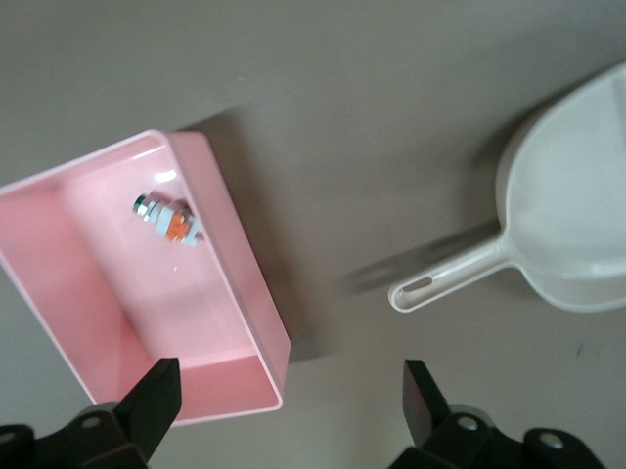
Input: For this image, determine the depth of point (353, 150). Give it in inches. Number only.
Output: 16.3
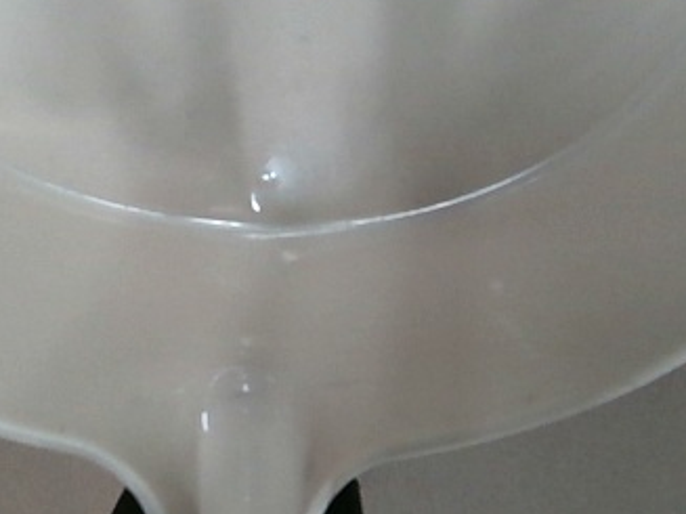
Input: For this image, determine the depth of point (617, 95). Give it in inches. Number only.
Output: 6.9
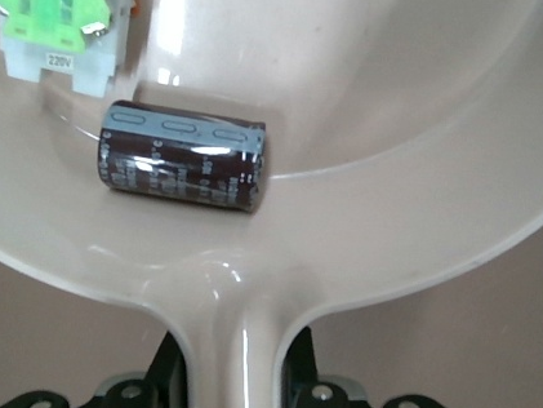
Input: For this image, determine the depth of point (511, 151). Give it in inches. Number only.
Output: 6.1
